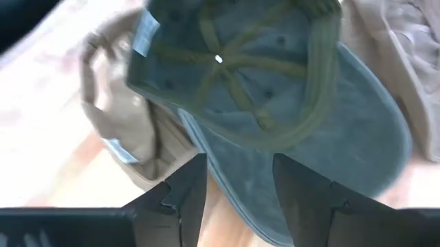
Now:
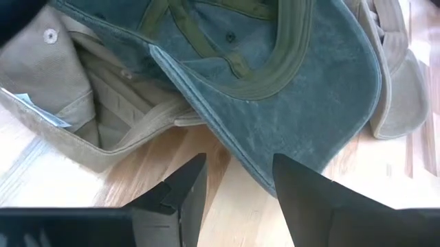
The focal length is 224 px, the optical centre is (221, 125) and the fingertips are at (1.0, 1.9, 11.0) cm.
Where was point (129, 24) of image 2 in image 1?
[188, 87]
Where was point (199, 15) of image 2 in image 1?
[243, 77]
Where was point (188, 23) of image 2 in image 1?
[233, 84]
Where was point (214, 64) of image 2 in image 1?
[242, 117]
